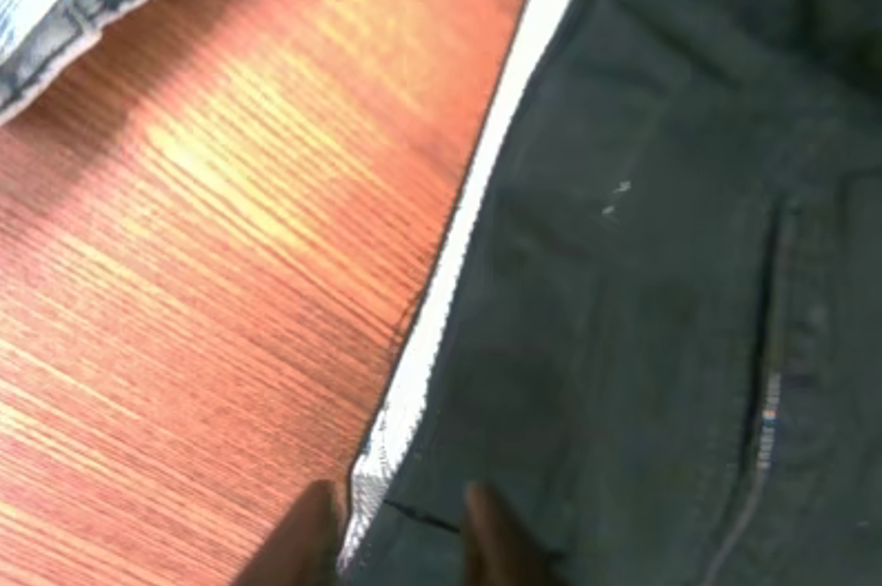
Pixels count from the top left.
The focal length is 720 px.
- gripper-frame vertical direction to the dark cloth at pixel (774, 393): down
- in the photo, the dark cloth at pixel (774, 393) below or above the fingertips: above
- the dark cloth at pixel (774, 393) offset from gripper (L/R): 11.1 centimeters right
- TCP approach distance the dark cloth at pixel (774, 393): 10.6 centimeters
